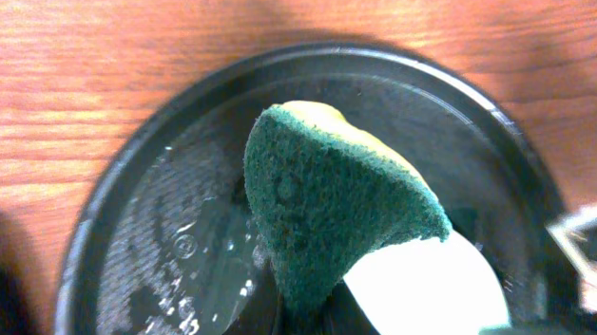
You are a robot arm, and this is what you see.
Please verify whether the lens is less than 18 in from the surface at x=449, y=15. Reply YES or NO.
YES
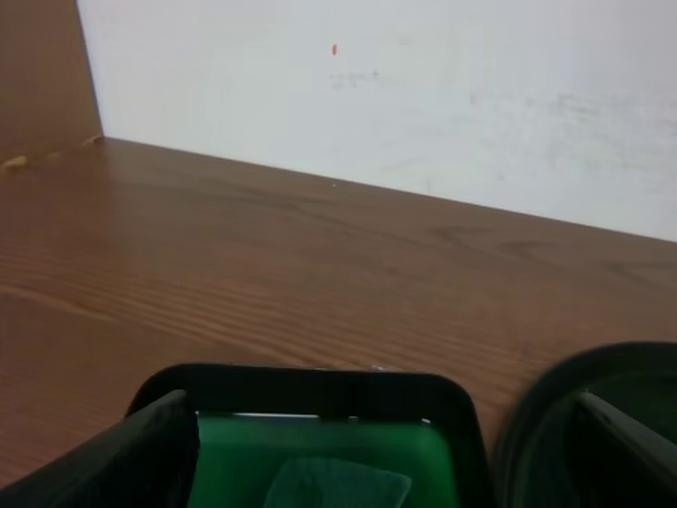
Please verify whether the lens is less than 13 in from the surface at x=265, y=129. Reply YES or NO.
NO
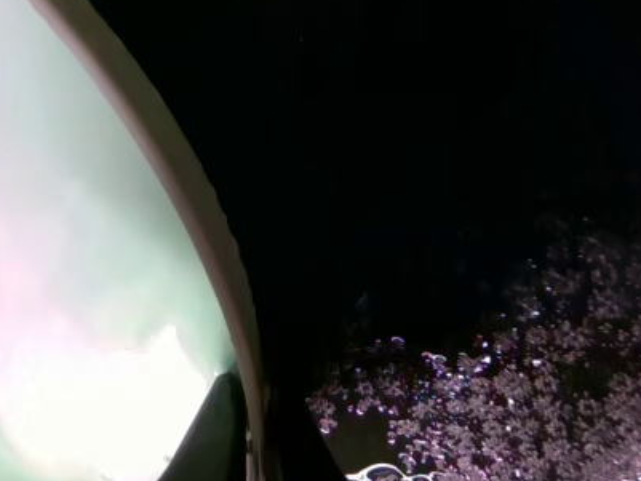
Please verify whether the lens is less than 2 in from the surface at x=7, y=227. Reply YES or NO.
NO
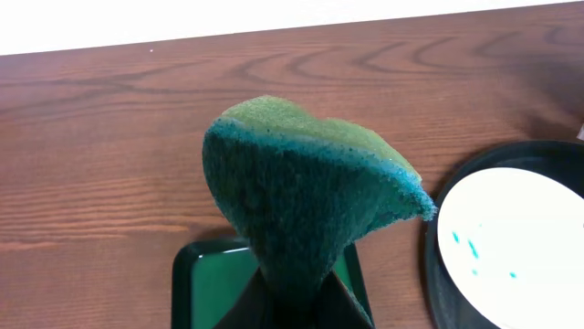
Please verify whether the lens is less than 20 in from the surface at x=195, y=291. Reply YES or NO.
YES
